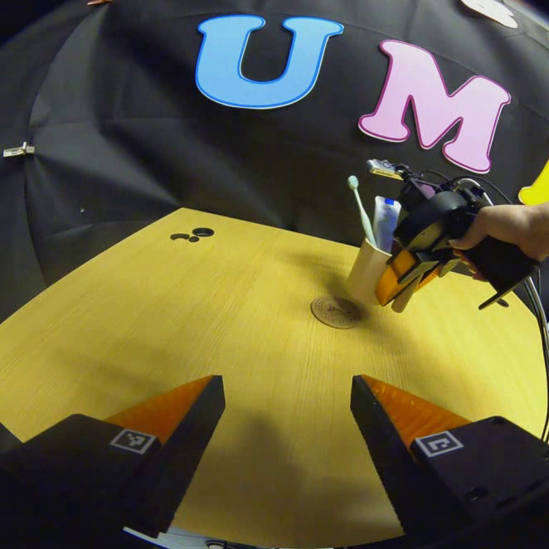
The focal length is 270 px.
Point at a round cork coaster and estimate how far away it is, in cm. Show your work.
Location: (336, 311)
Endpoints: (312, 302), (359, 321)
Apparent size = √((359 − 312)² + (321 − 302)²) = 51 px
Actual size ≈ 8.8 cm
Depth = focal length × actual size ÷ apparent size = 270 × 8.8 ÷ 51 = 46.6 cm
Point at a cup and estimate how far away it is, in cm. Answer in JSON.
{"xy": [366, 272], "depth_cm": 37.3}
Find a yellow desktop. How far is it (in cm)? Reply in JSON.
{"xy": [225, 332], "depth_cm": 34.8}
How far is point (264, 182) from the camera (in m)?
0.625
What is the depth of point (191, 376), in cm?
26.7
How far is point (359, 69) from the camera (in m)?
0.407
